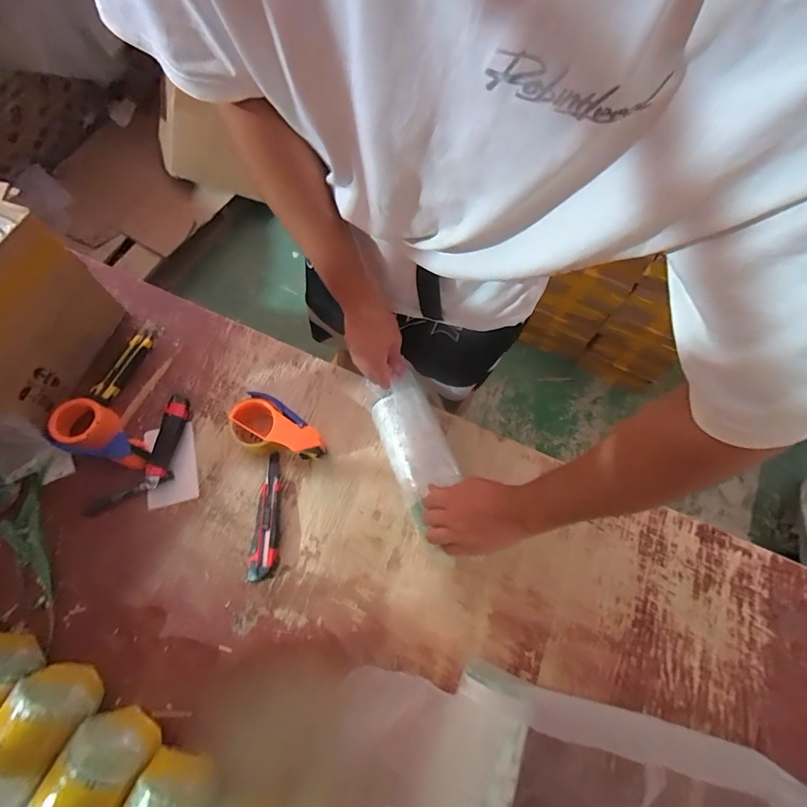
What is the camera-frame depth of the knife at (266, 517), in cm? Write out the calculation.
Edges: (278, 452), (255, 583)
Physical size across the line of sight ≈ 20.5 cm
Size in the image = √((278 - 255)² + (583 - 452)²) = 133 px
Focal length ≈ 400 px
Depth = focal length × physical size / size in the image = 400 × 20.5 / 133 = 61.7 cm
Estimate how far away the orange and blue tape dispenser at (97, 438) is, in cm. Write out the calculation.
Edges: (45, 426), (149, 454)
Physical size across the line of sight ≈ 17.0 cm
Size in the image = √((149 - 45)² + (454 - 426)²) = 108 px
Depth = focal length × physical size / size in the image = 400 × 17.0 / 108 = 63.0 cm
